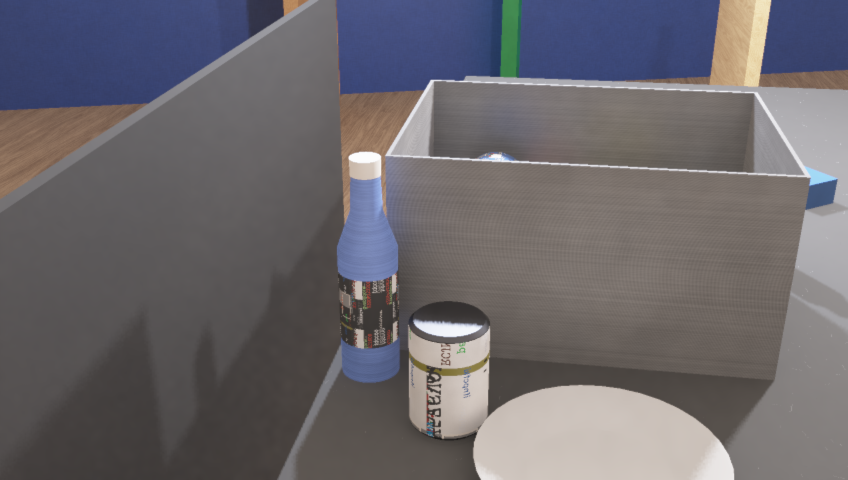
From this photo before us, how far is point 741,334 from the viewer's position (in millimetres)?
931

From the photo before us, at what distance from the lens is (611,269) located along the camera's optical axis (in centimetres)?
92.4

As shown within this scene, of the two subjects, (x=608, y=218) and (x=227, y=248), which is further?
(x=227, y=248)

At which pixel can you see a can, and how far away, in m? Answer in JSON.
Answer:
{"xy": [448, 369], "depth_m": 0.818}

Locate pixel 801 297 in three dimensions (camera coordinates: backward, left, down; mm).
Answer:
(-1110, -452, 69)

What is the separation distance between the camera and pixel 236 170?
4.965 feet

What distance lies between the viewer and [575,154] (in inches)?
46.82

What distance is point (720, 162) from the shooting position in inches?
45.81

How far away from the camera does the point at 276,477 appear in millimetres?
1849

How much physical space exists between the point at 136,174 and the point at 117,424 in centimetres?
31.1

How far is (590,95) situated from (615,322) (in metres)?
0.336

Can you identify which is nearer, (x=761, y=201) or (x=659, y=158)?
(x=761, y=201)

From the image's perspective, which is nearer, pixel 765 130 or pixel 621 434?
pixel 621 434

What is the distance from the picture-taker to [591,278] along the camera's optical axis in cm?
93.2

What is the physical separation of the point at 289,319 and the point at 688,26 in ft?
11.373

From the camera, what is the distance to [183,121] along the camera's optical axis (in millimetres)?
1291

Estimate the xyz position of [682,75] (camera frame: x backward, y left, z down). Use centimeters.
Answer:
(-478.5, -133.3, -84.8)

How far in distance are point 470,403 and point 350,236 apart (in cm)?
19.5
